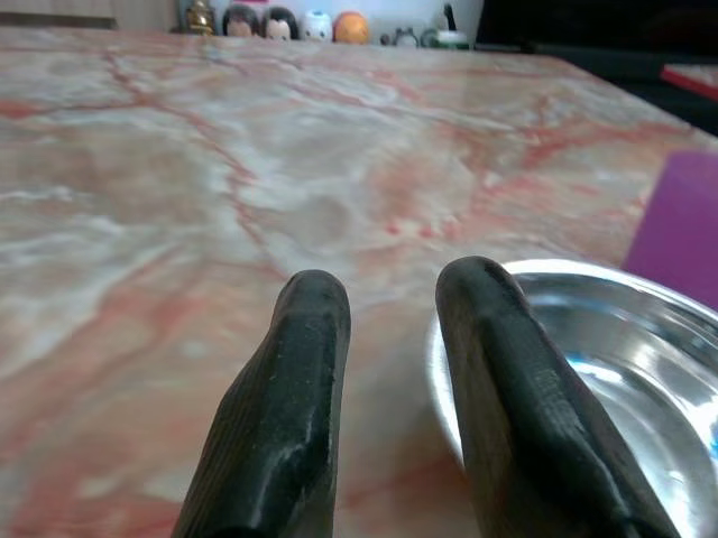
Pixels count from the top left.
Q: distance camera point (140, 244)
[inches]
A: Roughly 11.1 in from the viewpoint.
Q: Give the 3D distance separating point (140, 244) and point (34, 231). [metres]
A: Straight line: 0.070 m.
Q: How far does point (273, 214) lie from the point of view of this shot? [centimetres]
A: The camera is 32.3 cm from point (273, 214).
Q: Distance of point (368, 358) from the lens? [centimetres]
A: It's about 22.7 cm away.
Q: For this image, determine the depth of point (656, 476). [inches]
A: I'd estimate 7.2 in.
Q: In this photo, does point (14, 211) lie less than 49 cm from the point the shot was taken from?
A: yes
